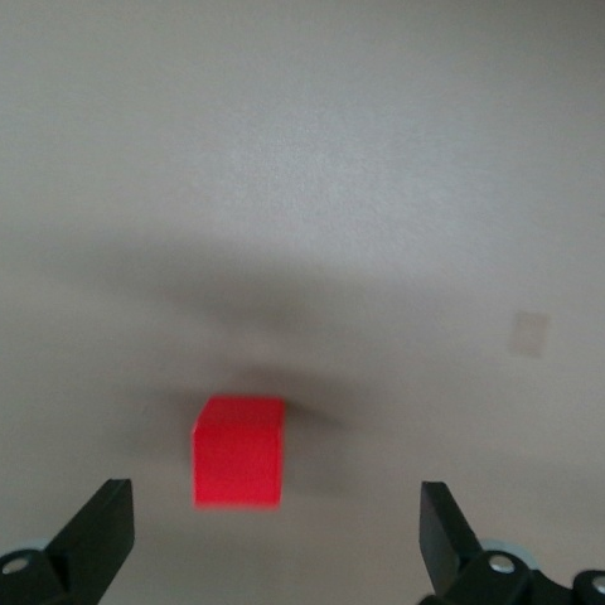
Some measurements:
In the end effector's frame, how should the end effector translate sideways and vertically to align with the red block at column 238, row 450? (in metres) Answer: You'd move 0.029 m to the left and 0.026 m down.
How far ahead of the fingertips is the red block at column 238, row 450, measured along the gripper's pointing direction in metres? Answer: Looks like 0.103 m.
